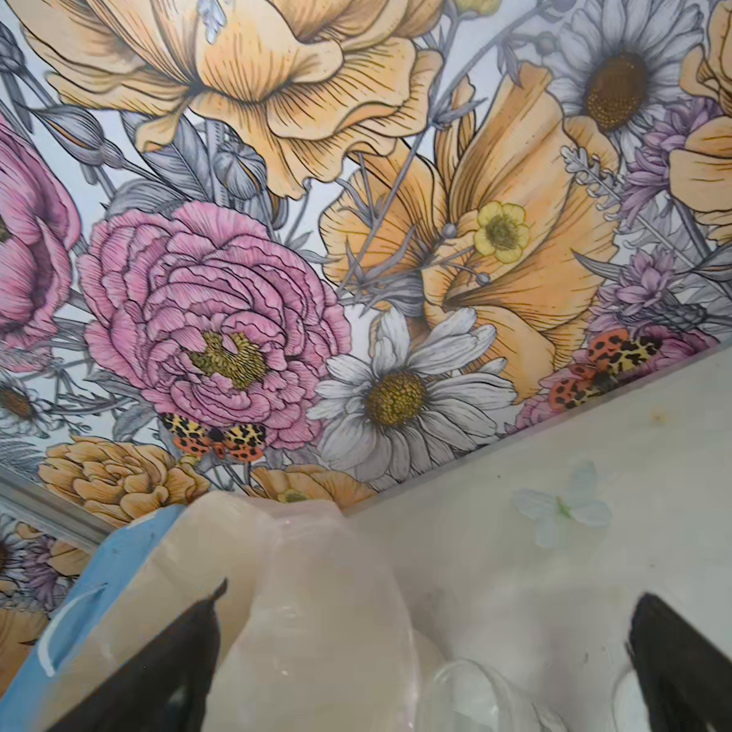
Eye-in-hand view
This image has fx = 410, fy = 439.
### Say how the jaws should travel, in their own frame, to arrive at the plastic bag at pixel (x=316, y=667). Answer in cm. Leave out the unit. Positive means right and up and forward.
-6.4, -16.3, 8.5

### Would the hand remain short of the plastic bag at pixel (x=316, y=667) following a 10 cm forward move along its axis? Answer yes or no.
No

